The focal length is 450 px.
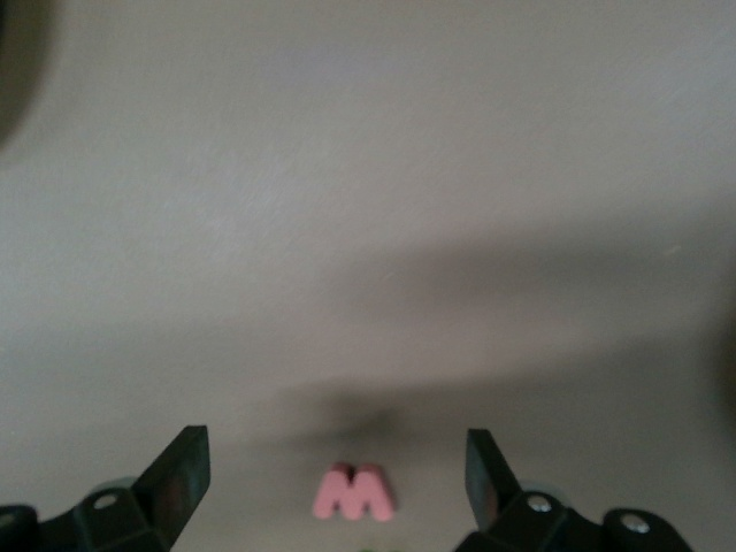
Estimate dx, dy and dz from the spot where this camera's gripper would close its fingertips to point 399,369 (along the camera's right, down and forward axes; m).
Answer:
(0.024, -0.018, 0.036)

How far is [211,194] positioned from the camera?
0.665 feet

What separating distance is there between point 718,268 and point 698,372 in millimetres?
44

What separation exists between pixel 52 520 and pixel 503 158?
0.187 meters

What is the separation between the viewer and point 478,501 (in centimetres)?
12.9

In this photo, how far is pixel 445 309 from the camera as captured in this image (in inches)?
7.65

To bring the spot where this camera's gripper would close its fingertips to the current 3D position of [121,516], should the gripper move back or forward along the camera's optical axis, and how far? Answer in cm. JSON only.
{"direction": "back", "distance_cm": 6.3}

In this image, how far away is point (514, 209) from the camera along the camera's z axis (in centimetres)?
18.6

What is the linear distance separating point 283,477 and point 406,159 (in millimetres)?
159

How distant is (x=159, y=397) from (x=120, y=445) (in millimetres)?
35

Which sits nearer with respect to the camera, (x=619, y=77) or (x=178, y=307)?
(x=619, y=77)

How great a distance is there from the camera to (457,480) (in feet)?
0.664

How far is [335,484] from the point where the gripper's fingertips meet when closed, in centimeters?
5.4

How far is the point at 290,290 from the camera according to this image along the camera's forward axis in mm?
203

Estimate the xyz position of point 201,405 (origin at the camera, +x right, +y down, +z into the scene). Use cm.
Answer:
(-8.2, 6.2, 21.5)

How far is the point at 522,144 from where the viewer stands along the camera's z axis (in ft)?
0.599

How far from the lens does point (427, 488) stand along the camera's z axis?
0.671 feet

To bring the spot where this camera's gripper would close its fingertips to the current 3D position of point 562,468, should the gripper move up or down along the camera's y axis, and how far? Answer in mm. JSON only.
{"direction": "down", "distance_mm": 25}

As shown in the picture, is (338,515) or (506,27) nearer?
(506,27)

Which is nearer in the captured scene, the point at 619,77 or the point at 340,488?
the point at 619,77

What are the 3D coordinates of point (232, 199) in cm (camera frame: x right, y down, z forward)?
(-6.3, -3.6, 20.2)

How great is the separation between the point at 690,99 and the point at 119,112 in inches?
9.62

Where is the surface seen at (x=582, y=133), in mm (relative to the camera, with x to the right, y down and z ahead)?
(86, -58, 179)

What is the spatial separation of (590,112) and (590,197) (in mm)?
34

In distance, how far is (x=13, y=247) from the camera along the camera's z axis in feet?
0.720
